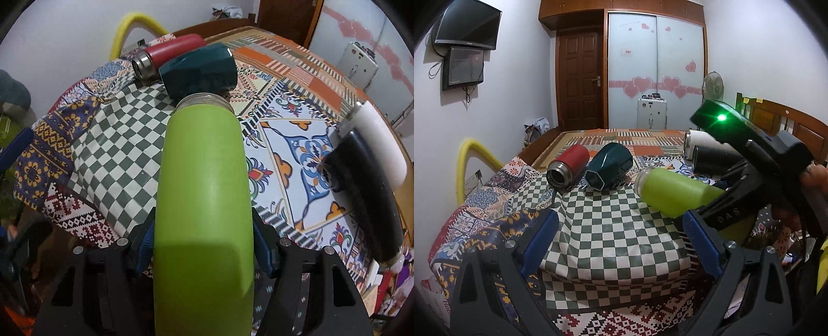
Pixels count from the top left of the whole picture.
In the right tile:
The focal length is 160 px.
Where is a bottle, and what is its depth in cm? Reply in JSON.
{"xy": [675, 192], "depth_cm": 19.8}
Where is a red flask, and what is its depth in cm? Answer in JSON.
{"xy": [566, 171], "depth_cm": 28.3}
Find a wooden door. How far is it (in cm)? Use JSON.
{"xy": [579, 80], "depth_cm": 244.0}
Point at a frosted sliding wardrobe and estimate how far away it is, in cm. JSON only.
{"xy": [655, 70], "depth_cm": 192.8}
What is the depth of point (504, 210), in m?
0.29
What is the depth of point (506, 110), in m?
1.24
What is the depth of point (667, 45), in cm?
173.9
